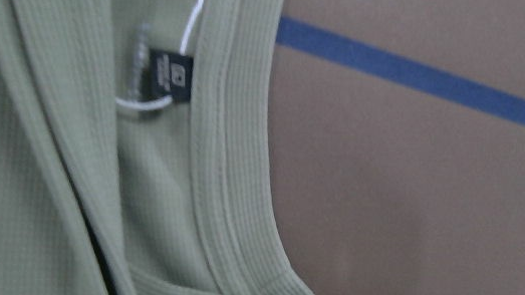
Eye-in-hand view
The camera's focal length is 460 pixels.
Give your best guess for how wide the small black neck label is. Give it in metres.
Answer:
0.013 m.
